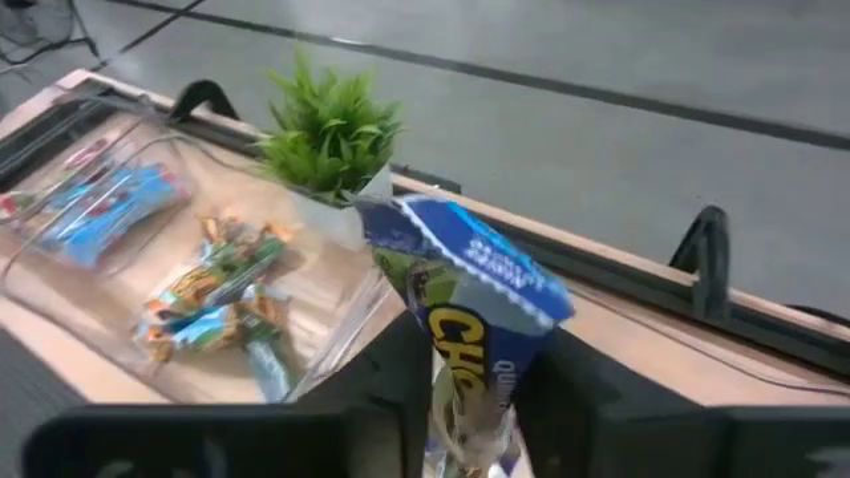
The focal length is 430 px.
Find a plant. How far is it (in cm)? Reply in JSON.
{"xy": [328, 146], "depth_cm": 30.9}
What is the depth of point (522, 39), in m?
2.178
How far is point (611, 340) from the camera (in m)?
0.326
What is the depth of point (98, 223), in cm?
44.1
